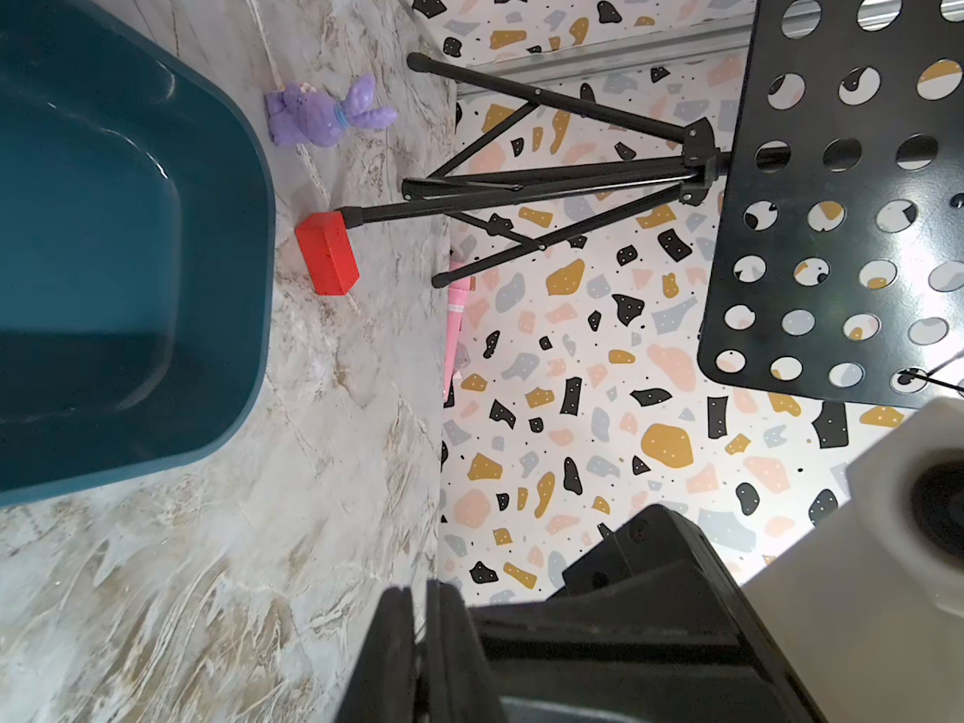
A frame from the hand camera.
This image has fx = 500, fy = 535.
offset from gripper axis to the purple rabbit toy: left 0.075 metres, then up 0.057 metres
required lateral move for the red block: left
